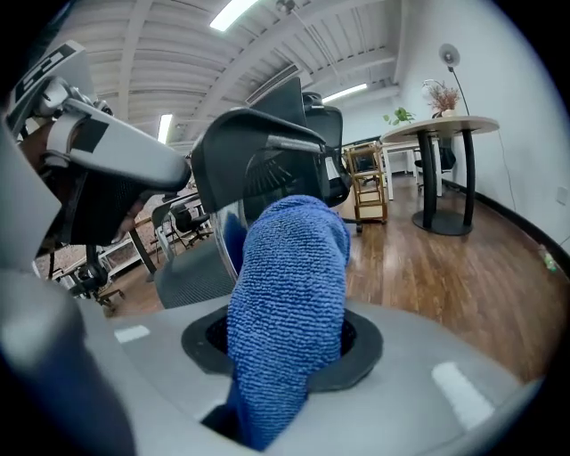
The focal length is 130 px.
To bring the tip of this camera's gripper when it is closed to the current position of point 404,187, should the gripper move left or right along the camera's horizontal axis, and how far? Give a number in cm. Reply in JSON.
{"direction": "right", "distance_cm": 226.3}

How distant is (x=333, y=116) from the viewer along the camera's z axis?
2.610 ft

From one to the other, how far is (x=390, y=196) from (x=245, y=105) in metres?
3.923

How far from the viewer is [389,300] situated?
1.491 feet

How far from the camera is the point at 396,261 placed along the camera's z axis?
2.060 ft

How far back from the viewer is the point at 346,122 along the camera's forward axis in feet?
11.440

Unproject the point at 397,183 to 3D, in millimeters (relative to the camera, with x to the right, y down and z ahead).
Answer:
(2470, -877, 2282)

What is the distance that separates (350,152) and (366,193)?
0.799 meters

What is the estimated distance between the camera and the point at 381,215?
1.065 m

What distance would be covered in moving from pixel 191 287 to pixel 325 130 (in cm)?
113.5

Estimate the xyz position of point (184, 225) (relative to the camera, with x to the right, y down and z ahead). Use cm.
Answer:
(-166.3, 1.3, 202.5)

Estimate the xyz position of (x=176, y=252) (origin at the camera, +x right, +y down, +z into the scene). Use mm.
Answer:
(-1972, 518, 2134)

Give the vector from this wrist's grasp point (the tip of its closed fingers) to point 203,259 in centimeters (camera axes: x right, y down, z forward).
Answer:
(-22.7, 5.1, 25.7)

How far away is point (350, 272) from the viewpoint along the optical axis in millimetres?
712

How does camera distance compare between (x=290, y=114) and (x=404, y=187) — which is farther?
(x=404, y=187)

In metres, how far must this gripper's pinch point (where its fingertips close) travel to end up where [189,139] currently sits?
4.816

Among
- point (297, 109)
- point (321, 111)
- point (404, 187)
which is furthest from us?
point (404, 187)

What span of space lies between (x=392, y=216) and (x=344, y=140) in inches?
157.30

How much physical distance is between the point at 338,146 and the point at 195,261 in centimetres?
113.5

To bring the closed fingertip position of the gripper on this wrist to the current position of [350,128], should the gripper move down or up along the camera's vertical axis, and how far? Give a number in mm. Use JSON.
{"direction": "up", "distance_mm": 3164}

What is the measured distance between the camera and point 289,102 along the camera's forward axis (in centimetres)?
36.9

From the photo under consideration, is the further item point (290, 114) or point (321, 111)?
point (321, 111)

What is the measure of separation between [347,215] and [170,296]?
5.406 feet

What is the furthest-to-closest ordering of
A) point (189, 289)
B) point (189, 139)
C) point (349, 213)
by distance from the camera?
point (189, 139) > point (349, 213) > point (189, 289)

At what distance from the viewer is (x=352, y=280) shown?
648mm

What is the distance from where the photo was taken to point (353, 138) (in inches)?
143.68
